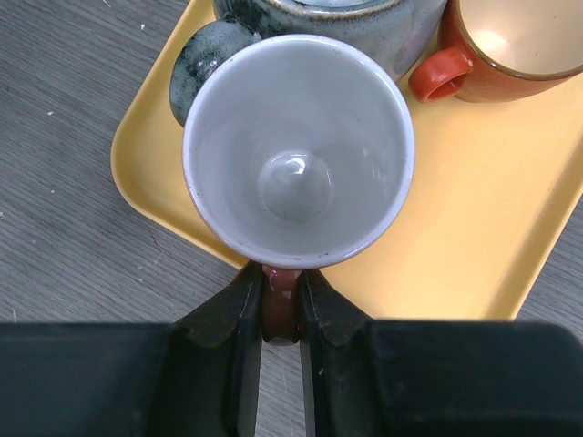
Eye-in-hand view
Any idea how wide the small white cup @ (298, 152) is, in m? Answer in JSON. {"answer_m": 0.067}
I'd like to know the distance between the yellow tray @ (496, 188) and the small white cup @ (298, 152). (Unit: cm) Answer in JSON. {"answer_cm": 10.8}
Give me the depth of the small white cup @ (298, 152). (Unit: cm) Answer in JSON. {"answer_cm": 15.0}
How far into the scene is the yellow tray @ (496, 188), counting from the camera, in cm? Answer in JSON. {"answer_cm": 18.1}
